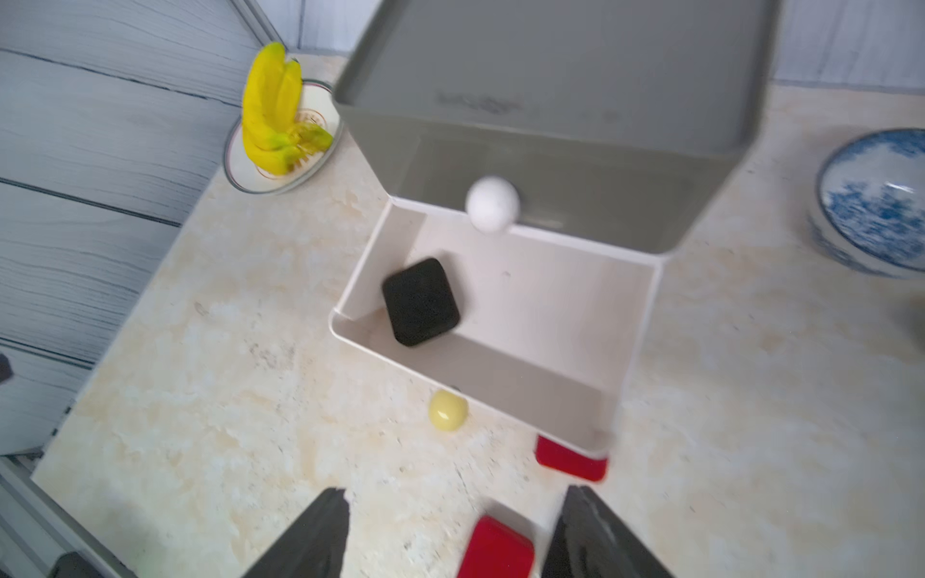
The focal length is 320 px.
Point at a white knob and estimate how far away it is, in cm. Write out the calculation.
Pixel: (493, 202)
Edge pixels: (466, 209), (519, 199)
Span in the image = √((519 − 466)² + (209 − 199)²) = 54 px
True span ≈ 2.9 cm
Depth = focal length × true span / span in the image = 320 × 2.9 / 54 = 17.2 cm
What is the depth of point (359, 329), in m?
0.249
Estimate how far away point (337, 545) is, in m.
0.083
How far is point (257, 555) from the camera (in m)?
0.326
